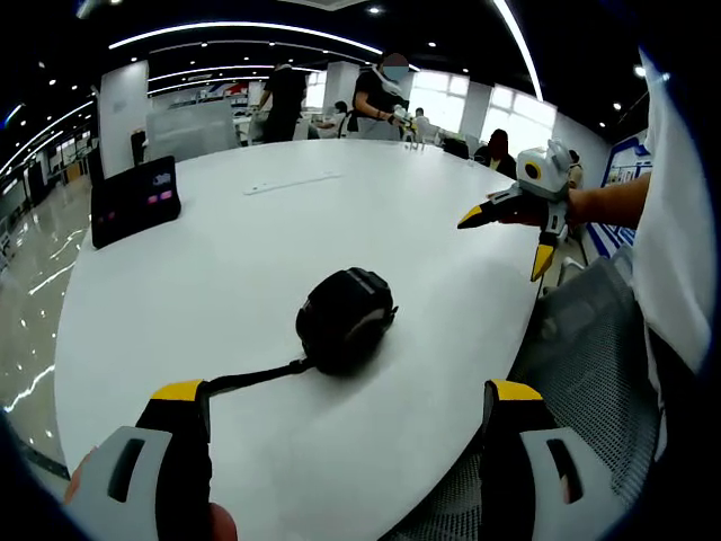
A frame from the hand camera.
Determine the distance from point x=258, y=138 to the tape measure near x=347, y=319. Not visible? Then just say 'N/A'. -> around 2893 millimetres
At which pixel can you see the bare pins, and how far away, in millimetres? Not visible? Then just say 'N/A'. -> N/A
